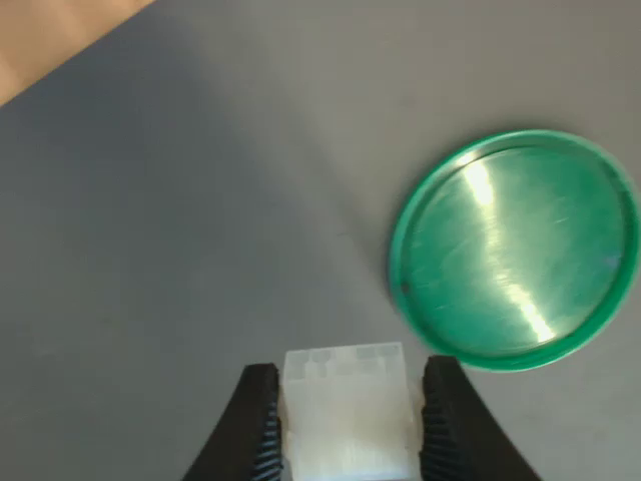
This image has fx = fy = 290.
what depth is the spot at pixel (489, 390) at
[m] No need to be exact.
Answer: I'd estimate 0.16m.
